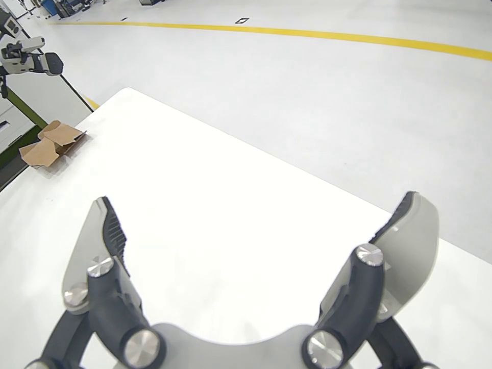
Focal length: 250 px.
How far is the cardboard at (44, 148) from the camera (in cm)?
58.3
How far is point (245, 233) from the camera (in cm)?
34.9
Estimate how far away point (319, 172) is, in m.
1.12
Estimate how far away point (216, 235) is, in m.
0.36
